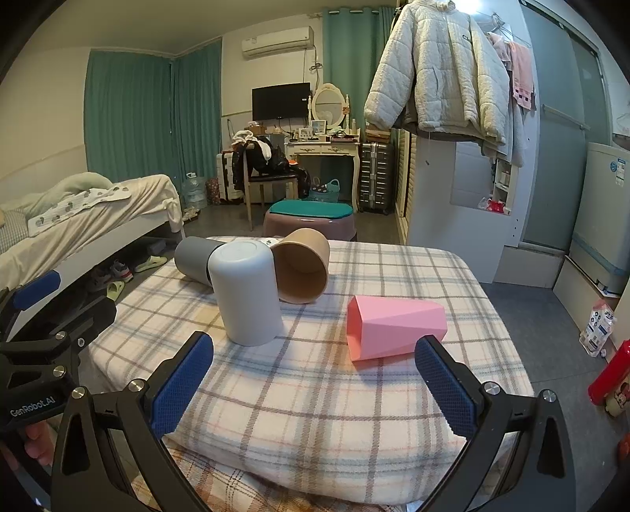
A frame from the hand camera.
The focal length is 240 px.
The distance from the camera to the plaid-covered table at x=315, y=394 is 200 mm.
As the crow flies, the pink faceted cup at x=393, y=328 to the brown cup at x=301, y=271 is 211 mm.
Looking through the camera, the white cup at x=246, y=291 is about 224 mm away.
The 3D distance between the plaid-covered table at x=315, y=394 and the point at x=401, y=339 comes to 94 mm.
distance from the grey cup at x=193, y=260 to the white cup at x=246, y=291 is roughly 163 mm
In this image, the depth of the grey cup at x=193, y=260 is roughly 333 mm.
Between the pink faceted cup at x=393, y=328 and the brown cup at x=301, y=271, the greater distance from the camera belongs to the brown cup.
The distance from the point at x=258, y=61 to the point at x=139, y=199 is 2333 mm.
